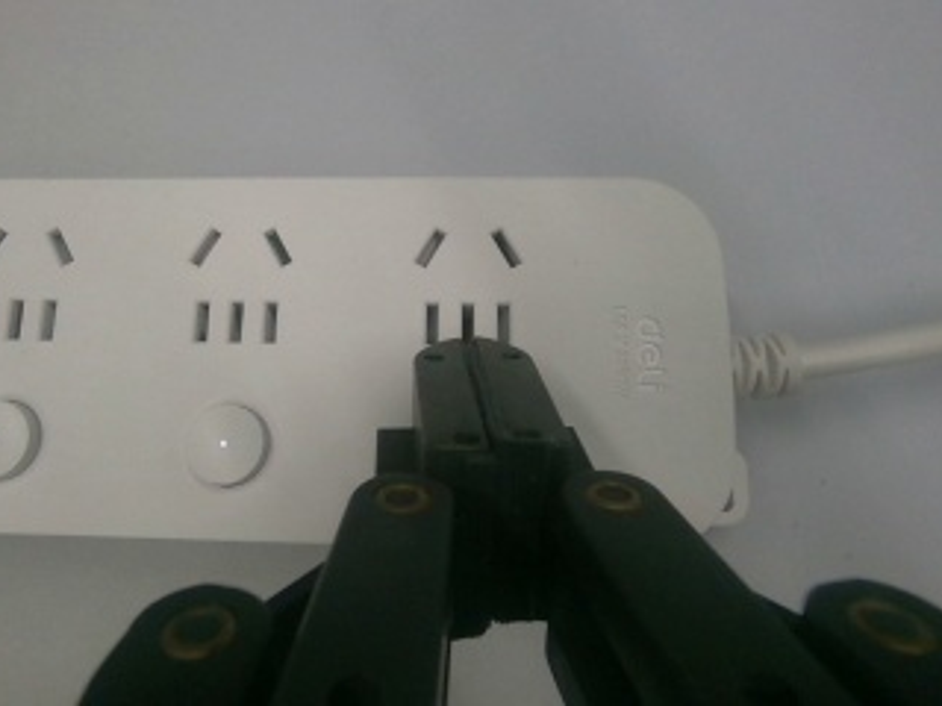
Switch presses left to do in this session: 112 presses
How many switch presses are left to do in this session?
112 presses
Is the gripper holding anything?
No object can be seen in the gripper; its jaws are closed together.
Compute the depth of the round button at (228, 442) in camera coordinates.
112 millimeters.
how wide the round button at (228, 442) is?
14 millimeters.
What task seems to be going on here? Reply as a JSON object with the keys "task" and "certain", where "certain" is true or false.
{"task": "pressing a switch on a power strip", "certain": false}
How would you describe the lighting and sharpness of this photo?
The lighting is dim and flat, and the picture is a little soft and grainy.
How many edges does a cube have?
12 edges
